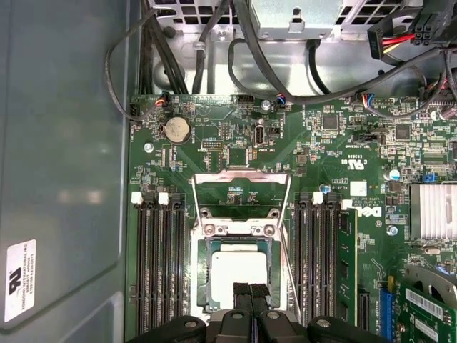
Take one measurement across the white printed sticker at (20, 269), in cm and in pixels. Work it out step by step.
Physical size ~ 3.0 cm
Endpoints: (19, 313), (21, 243)
Apparent size = sqrt((21 - 19)**2 + (313 - 243)**2) = 70 px
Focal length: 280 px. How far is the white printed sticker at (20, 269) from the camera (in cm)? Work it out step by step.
Distance from the camera = focal length * physical size / apparent size = 280 * 3.0 / 70 = 12.0 cm
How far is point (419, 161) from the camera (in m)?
0.224
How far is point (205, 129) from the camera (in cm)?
23.0
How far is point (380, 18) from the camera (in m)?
0.227
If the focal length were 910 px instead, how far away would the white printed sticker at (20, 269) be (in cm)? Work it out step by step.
Distance from the camera = focal length * physical size / apparent size = 910 * 3.0 / 70 = 39.0 cm
